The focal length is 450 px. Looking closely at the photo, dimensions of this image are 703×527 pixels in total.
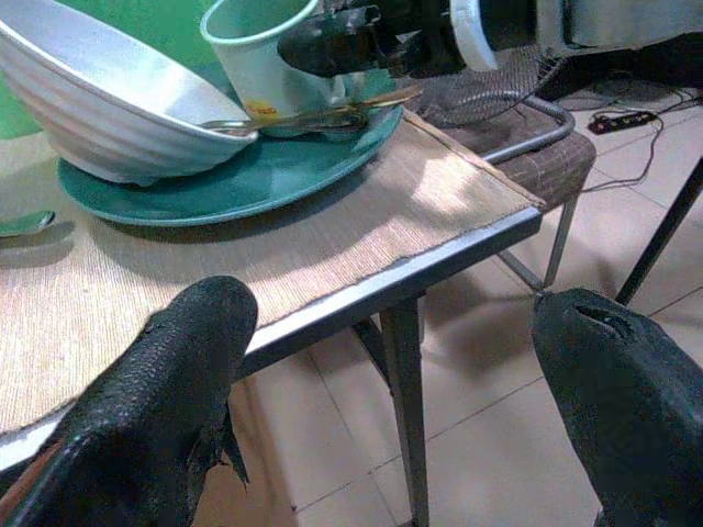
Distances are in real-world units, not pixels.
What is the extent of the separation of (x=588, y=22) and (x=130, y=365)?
20.8 cm

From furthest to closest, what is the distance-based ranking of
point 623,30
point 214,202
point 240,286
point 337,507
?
1. point 337,507
2. point 214,202
3. point 623,30
4. point 240,286

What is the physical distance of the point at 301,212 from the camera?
0.271 m

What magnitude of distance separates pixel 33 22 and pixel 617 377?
1.062 feet

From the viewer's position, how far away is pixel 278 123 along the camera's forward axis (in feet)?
0.996

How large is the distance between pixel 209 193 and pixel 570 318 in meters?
0.249

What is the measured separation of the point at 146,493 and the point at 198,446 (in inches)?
0.49

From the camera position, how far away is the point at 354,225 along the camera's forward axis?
26.2 cm

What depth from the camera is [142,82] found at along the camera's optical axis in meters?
0.310

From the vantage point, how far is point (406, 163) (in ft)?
0.973

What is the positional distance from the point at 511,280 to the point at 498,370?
22.3 centimetres

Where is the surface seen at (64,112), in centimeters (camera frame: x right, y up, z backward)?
(-14.2, 7.4, -21.7)

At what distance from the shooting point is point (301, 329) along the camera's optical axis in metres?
0.218

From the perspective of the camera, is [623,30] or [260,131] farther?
[260,131]

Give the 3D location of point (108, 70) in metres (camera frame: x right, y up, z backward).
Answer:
(-0.165, 0.129, -0.297)

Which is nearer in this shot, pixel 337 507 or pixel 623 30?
pixel 623 30

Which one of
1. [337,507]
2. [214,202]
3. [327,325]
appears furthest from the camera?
[337,507]

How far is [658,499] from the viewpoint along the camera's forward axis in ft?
0.210

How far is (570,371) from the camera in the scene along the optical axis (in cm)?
8.6

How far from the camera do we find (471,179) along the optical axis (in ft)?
0.920

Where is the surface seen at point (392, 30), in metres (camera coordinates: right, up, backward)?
(0.018, 0.115, -0.219)

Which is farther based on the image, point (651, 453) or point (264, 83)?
point (264, 83)

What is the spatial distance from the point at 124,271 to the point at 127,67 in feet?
0.495
